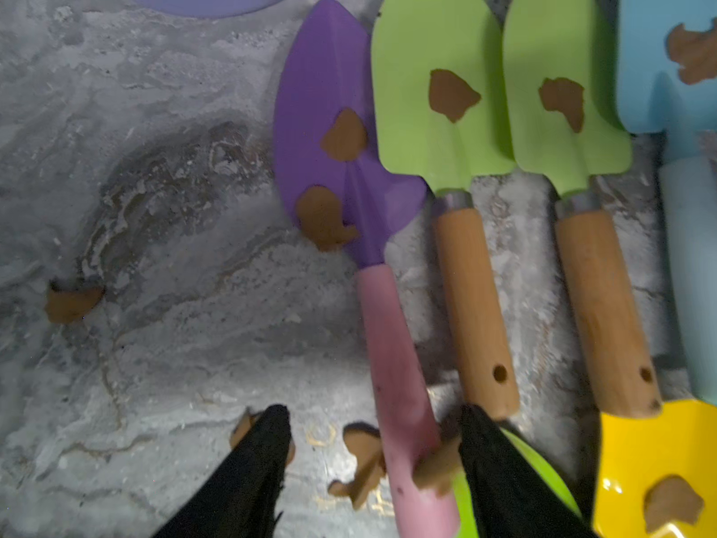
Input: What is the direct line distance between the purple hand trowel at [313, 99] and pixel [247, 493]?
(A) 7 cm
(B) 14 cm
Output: B
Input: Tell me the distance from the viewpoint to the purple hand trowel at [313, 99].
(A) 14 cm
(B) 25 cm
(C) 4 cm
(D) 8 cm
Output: A
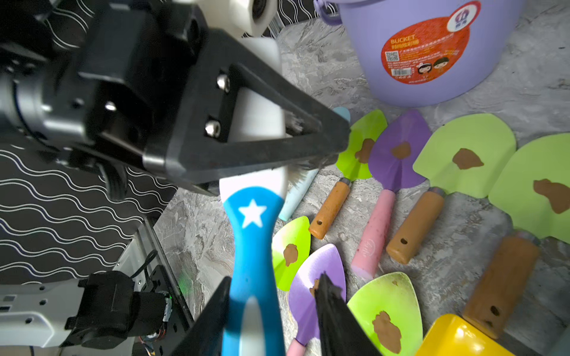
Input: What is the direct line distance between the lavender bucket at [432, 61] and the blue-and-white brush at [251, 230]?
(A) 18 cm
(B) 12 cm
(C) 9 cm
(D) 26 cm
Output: D
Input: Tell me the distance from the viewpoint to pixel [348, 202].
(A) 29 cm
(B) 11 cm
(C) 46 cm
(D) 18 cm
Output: A
